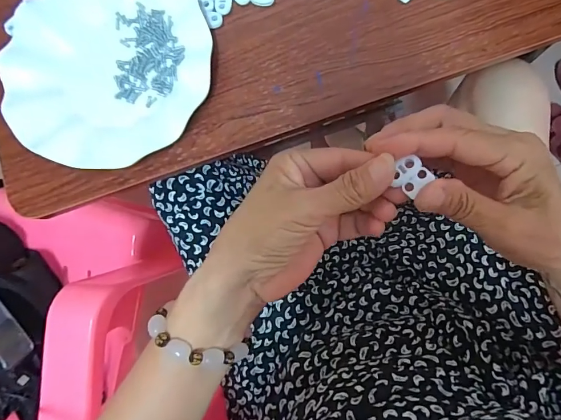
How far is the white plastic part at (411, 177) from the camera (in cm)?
22.1
